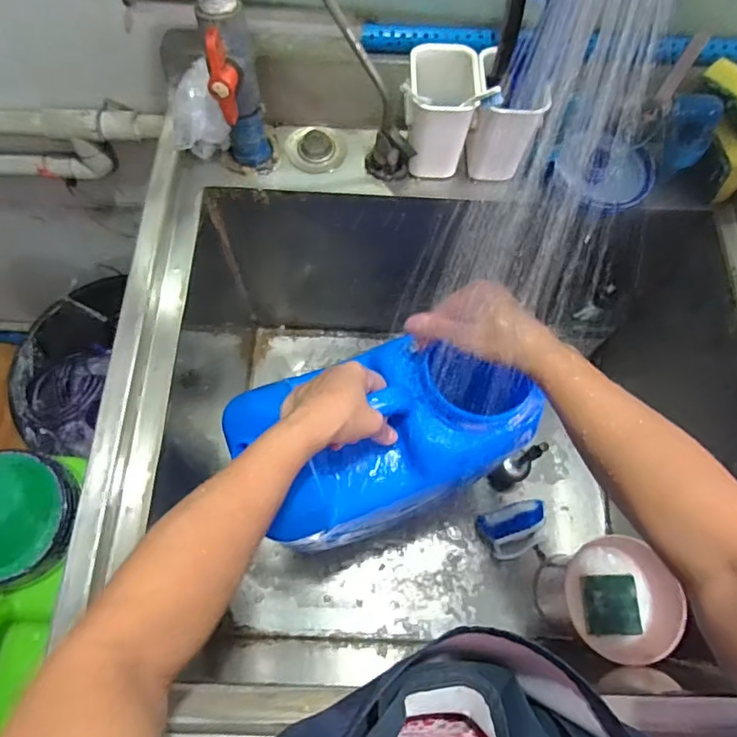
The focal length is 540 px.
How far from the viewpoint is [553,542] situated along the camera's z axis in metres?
0.882

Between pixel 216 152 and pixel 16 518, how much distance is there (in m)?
0.452

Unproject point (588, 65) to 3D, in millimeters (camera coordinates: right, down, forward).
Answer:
(222, -305, 540)

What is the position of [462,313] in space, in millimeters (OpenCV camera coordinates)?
(83, -48, 472)

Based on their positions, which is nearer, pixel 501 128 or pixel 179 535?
pixel 179 535

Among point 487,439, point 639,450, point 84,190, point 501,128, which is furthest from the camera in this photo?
point 84,190

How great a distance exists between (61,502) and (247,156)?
16.59 inches

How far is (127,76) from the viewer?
728mm

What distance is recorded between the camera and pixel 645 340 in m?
0.811

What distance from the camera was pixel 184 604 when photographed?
337mm

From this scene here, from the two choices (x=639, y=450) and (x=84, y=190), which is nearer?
(x=639, y=450)

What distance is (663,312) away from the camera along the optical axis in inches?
30.26

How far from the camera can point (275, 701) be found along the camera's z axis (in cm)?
45.3

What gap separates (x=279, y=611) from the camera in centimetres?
81.4

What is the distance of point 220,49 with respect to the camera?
0.504 meters

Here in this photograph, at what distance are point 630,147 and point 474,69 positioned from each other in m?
0.205

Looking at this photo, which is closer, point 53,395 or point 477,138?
point 477,138

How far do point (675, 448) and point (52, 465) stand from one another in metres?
0.543

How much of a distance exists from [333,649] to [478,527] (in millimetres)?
292

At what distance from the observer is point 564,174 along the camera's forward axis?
631 mm

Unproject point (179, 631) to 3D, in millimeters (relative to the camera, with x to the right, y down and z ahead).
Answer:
(-116, 162, 330)

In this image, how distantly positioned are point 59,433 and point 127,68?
1.875ft

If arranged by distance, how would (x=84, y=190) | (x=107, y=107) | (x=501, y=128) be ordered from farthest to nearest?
(x=84, y=190)
(x=107, y=107)
(x=501, y=128)
